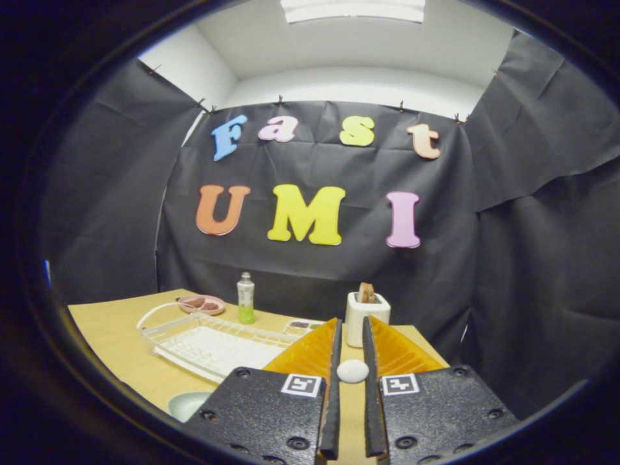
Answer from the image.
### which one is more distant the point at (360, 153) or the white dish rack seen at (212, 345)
the point at (360, 153)

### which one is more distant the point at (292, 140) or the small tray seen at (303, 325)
the point at (292, 140)

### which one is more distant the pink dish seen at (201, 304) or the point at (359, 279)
the point at (359, 279)

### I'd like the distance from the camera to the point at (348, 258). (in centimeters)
around 94.3 centimeters

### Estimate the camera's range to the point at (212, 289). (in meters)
around 0.979 meters

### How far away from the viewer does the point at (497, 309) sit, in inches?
around 21.6 inches

